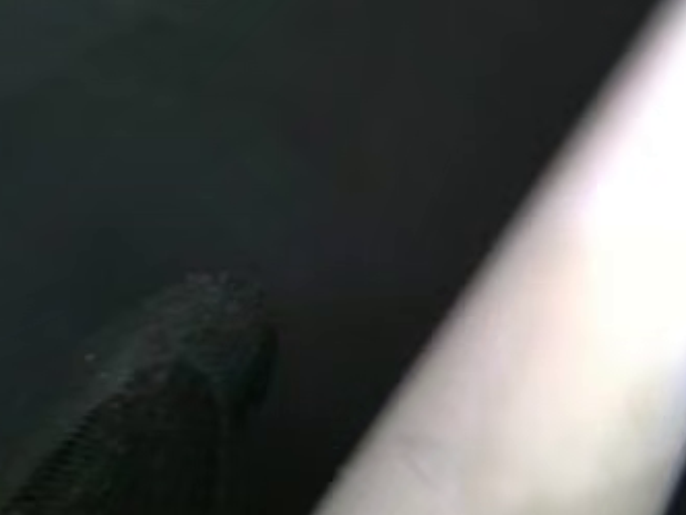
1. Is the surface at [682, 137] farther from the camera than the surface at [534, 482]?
yes
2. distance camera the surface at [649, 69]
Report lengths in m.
0.117 m
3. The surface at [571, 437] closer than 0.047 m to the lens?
no
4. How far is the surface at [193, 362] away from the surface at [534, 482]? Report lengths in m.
0.036 m
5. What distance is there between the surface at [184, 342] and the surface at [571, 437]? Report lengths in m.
0.040 m
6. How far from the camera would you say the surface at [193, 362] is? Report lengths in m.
0.085 m
